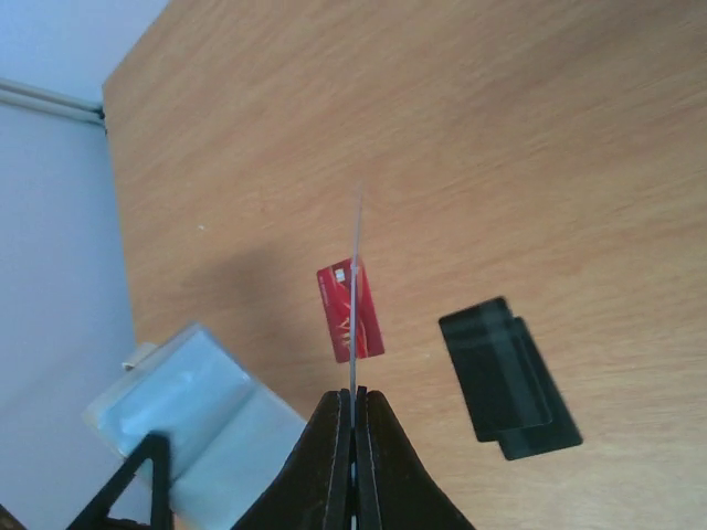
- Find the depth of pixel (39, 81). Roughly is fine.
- 64 cm
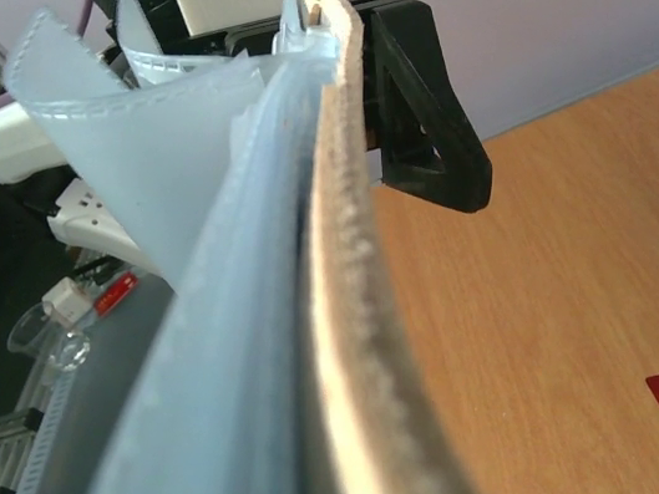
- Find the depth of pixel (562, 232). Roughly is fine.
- 53 cm
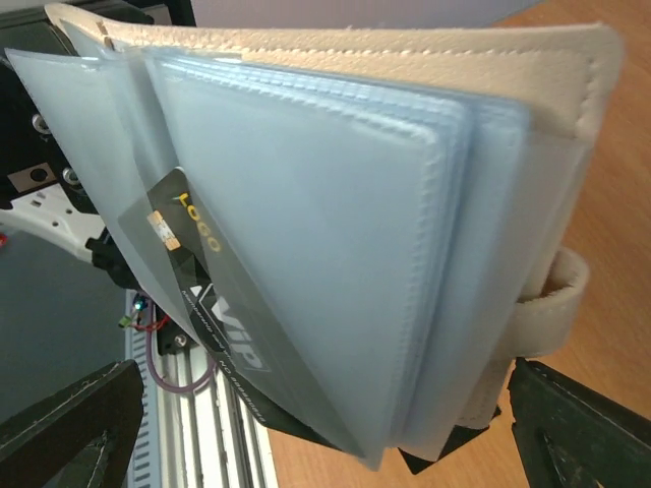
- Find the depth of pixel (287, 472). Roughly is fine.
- 40 cm
